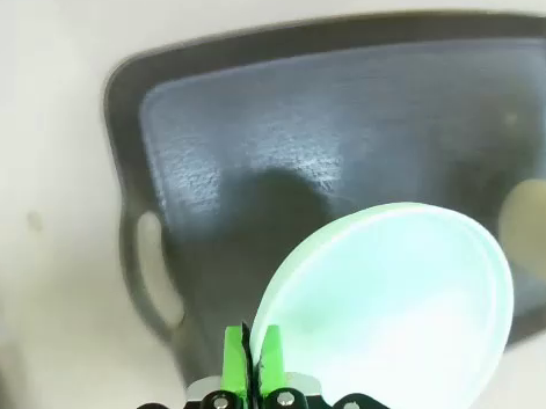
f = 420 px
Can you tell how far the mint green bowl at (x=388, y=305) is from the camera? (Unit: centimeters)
16.0 cm
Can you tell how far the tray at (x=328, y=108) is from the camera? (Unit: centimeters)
29.0 cm
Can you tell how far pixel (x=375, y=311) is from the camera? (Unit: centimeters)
16.0 cm
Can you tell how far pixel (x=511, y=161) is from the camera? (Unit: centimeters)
31.6 cm
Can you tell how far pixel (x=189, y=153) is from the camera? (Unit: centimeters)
28.3 cm
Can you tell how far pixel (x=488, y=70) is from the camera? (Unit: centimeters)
30.1 cm
